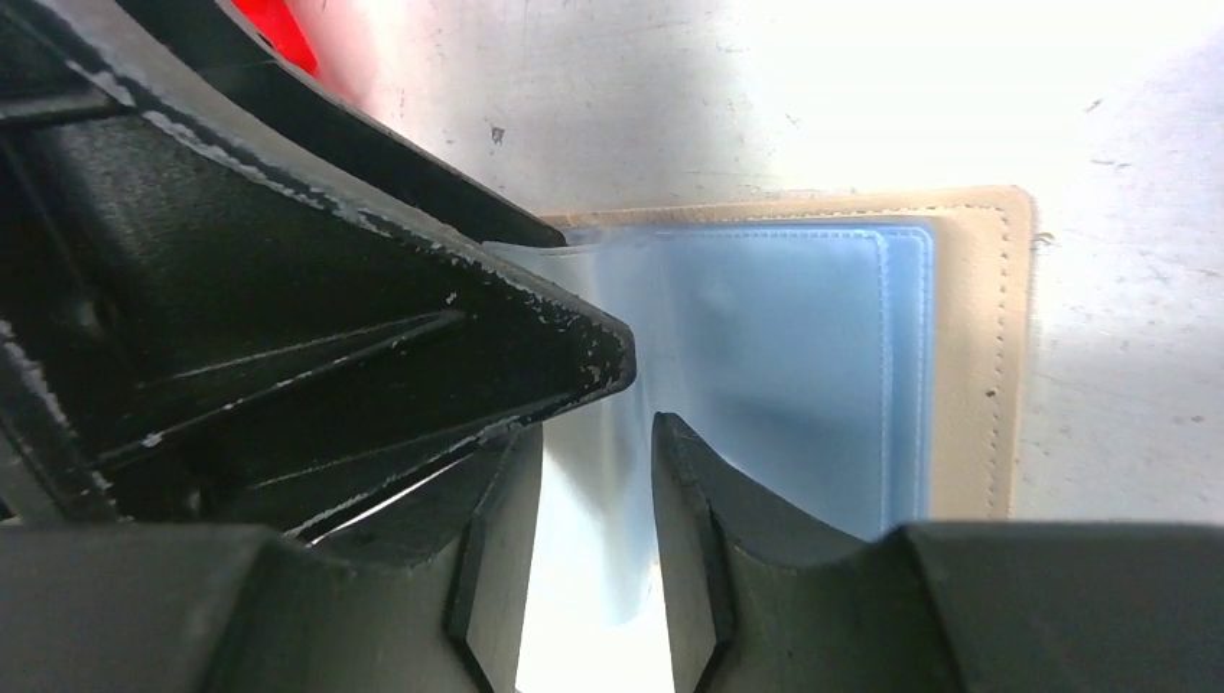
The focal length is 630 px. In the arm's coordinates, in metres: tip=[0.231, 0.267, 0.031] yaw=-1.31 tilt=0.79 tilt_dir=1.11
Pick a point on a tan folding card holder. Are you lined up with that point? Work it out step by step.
Tan folding card holder: at (979, 217)
Where the gripper would land if lowered vertically: (652, 385)
Offset right in the image ≈ 0.068 m
Offset up in the image ≈ 0.052 m
Image right, in the arm's axes = (cos(yaw), sin(yaw)) = (cos(-1.31), sin(-1.31)) = (0.258, -0.966)
Image up, in the arm's axes = (-sin(yaw), cos(yaw)) = (0.966, 0.258)
Move = offset right * image right + offset up * image up = 0.068 * (0.258, -0.966) + 0.052 * (0.966, 0.258) = (0.068, -0.052) m
New position = tip + move = (0.231, 0.267) + (0.068, -0.052) = (0.299, 0.215) m
Distance to move = sqrt(0.068^2 + (-0.052)^2) = 0.086 m
Lined up (within 0.02 m)? 0.086 >= 0.02, so no
